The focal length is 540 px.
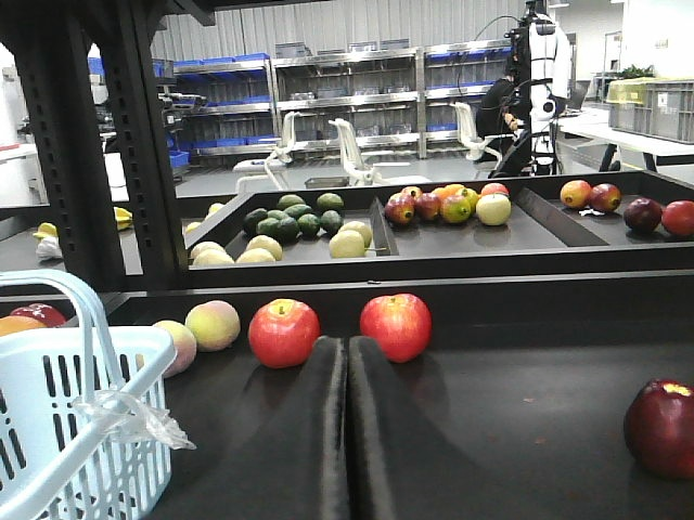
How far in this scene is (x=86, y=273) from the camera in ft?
2.968

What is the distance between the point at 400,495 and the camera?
0.063 metres

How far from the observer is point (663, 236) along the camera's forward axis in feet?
3.810

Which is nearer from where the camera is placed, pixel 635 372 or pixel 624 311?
pixel 635 372

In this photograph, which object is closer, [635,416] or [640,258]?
[635,416]

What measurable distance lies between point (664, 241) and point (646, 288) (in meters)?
0.428

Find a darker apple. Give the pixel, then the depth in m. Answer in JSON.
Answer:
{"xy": [660, 428], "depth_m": 0.471}

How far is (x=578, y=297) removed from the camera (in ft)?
2.630

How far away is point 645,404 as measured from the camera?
0.487 m

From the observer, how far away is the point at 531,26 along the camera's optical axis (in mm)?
2150

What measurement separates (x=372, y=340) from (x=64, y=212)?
889mm

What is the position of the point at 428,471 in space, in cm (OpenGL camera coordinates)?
(1.1, -2.9, -6.9)

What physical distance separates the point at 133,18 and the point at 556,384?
0.780 m

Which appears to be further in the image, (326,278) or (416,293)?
(326,278)

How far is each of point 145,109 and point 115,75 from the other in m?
0.063

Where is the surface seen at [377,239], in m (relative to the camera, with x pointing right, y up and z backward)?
(0.079, 0.012, -1.247)

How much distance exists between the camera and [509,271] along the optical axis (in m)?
0.915

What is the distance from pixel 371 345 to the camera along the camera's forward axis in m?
0.109

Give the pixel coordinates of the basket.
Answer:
(76,402)
